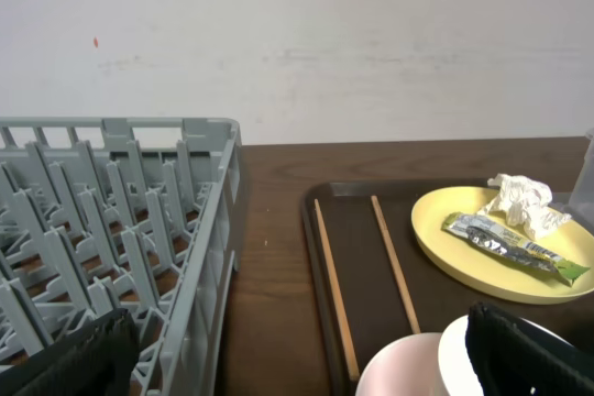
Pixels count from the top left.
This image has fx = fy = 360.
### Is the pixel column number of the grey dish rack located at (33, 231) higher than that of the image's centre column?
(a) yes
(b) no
b

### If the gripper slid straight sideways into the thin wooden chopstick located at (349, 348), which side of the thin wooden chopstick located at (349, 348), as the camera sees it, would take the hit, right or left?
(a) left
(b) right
a

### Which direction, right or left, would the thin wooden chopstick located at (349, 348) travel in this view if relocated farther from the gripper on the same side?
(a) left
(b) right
b

